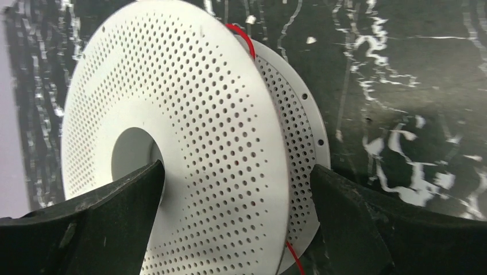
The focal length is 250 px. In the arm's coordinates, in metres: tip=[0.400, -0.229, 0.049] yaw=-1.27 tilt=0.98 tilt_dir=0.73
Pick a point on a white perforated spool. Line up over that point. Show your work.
White perforated spool: pixel (167, 87)
Where the gripper would land: (235, 169)
Offset right in the picture: about -0.022 m
Offset up in the picture: about 0.046 m
Picture right, in the arm's axes = (cos(yaw), sin(yaw)) = (cos(-1.27), sin(-1.27)) = (0.296, -0.955)
Picture up, in the arm's axes = (-sin(yaw), cos(yaw)) = (0.955, 0.296)
Move = offset right * picture right + offset up * picture up = -0.022 * (0.296, -0.955) + 0.046 * (0.955, 0.296) = (0.037, 0.035) m
Target = tip + move = (0.400, -0.229) + (0.037, 0.035) = (0.437, -0.194) m
Length of the move = sqrt(0.037^2 + 0.035^2) = 0.051 m
Lined up to begin with (within 0.02 m)? 0.051 >= 0.02, so no
